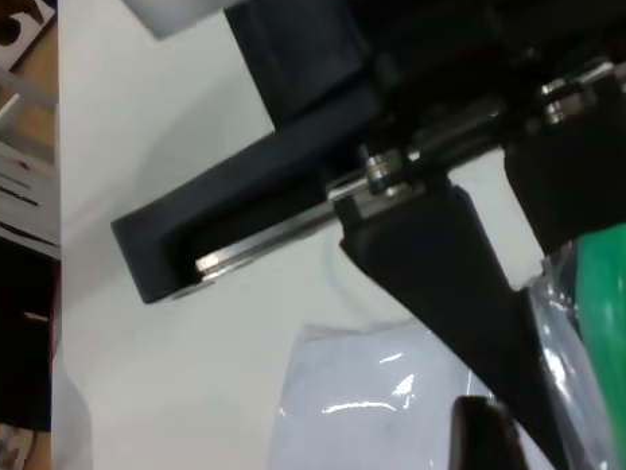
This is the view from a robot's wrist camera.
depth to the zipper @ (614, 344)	134 mm
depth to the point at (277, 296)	348 mm
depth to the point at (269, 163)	152 mm
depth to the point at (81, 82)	560 mm
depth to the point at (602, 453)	136 mm
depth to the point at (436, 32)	135 mm
